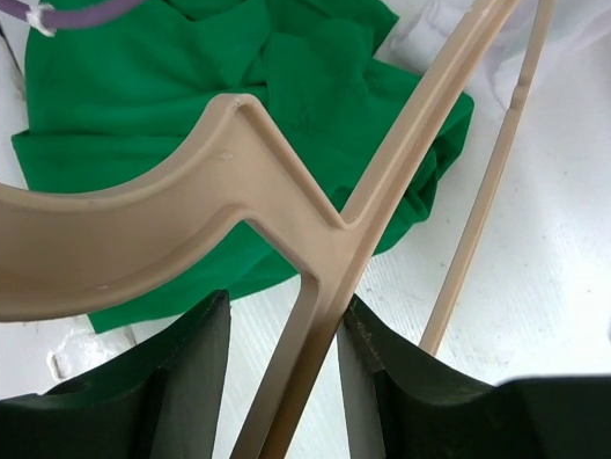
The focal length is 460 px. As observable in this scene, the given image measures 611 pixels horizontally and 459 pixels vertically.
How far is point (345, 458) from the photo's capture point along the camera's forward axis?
34.7 centimetres

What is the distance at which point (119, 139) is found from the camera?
294 mm

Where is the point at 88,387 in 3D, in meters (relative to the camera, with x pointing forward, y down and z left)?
(0.072, 0.025, 0.035)

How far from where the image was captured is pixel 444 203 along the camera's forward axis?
1.200 ft

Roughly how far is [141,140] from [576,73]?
0.35 metres

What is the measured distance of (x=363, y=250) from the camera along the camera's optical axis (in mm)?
123

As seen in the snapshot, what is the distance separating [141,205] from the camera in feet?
0.27

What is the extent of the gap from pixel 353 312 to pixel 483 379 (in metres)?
0.30

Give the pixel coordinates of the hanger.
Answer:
(134, 213)

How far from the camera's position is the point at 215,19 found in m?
0.27

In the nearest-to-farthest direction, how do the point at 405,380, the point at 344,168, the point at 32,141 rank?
the point at 405,380
the point at 344,168
the point at 32,141

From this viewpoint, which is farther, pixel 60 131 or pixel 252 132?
pixel 60 131

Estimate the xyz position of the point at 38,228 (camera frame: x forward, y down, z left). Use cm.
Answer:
(7.0, 0.0, 4.1)

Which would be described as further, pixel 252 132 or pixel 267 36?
pixel 267 36

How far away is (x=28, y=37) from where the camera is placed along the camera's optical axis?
31.3 centimetres

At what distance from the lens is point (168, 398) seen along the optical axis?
0.08m

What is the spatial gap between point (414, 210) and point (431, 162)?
43 millimetres

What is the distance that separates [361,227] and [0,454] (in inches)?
3.75
